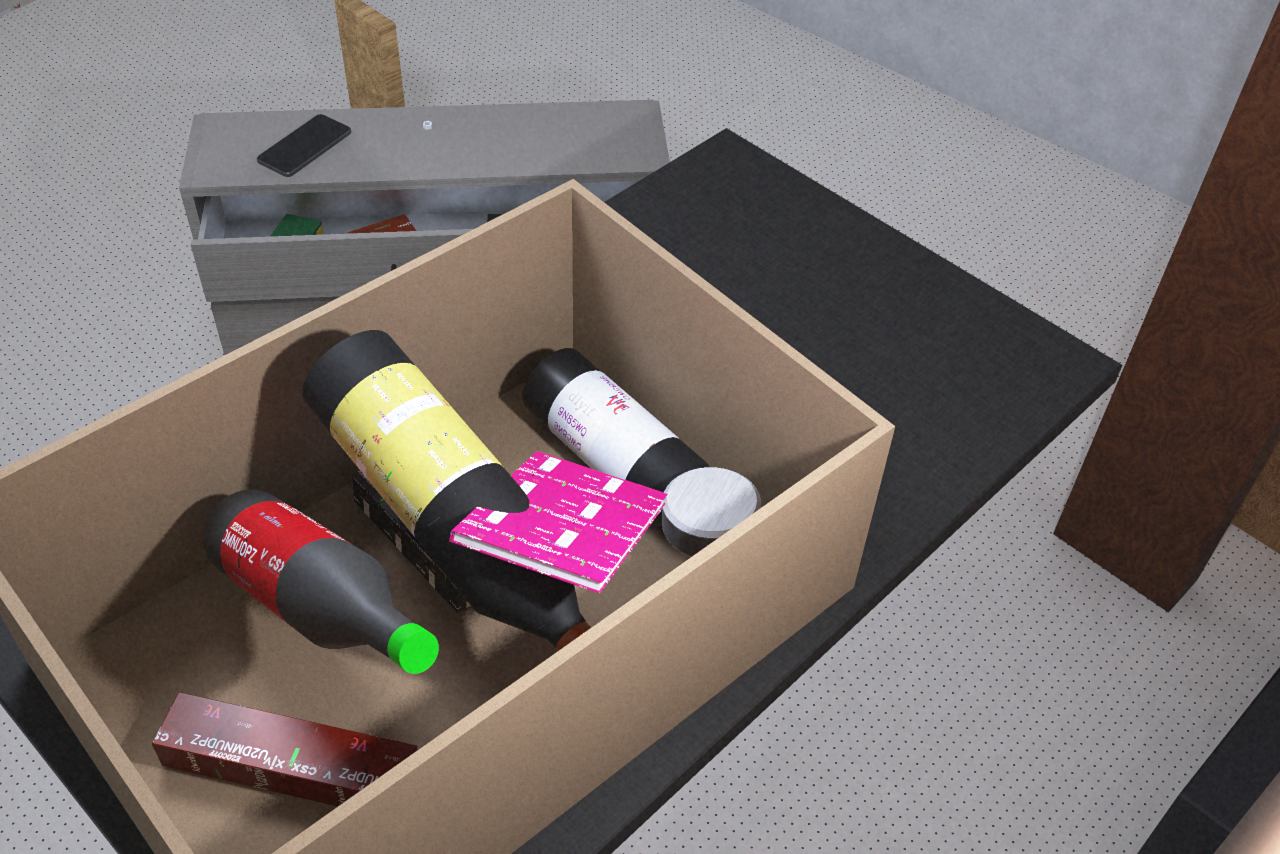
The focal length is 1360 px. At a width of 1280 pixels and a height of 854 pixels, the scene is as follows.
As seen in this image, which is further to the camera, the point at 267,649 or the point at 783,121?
the point at 783,121

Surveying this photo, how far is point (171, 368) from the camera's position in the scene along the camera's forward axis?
268.3 centimetres

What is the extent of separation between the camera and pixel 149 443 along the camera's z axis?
3.570 feet

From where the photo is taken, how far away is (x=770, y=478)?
1236 millimetres

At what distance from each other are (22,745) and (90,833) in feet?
0.668

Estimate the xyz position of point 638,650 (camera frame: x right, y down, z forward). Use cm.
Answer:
(-0.1, 16.3, 99.1)

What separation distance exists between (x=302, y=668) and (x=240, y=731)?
9.4 cm

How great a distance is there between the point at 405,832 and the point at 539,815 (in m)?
0.165

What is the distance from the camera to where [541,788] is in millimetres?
1021

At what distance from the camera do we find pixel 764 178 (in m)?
1.628

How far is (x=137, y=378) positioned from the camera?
266.2 centimetres

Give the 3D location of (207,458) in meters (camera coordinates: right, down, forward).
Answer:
(-0.363, 0.026, 1.143)

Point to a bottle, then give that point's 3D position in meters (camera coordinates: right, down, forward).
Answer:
(312, 578), at (-0.237, 0.110, 0.985)

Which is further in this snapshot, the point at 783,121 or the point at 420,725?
the point at 783,121

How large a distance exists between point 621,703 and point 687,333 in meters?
0.357

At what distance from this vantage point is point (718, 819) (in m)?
2.087

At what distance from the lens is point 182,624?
3.883 ft

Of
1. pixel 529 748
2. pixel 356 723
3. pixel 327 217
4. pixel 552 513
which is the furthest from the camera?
pixel 327 217
